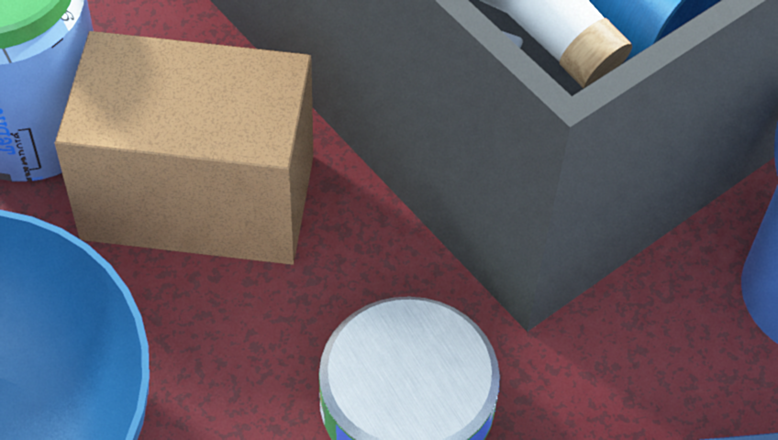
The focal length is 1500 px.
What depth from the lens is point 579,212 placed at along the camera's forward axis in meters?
0.690

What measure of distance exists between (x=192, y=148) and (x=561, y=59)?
17.8 cm

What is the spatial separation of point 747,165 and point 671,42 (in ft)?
0.591

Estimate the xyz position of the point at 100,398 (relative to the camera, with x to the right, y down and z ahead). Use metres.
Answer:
(-0.137, 0.085, 0.710)

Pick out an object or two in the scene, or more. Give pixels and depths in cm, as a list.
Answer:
- can (408, 374): 70.3 cm

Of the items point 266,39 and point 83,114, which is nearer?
point 83,114

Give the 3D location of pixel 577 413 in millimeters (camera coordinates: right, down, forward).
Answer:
(92, 95, 733)

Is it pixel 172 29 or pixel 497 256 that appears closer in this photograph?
pixel 497 256

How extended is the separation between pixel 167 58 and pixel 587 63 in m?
0.208

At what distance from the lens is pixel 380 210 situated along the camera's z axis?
2.614 feet

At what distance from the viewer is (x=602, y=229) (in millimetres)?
726

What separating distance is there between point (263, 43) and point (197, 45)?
0.101 metres

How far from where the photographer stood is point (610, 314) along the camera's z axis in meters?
0.765

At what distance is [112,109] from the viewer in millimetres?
722

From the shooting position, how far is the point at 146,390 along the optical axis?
2.154 ft

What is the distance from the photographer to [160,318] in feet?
2.481

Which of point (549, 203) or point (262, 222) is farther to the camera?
point (262, 222)

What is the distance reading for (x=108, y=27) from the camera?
2.832ft
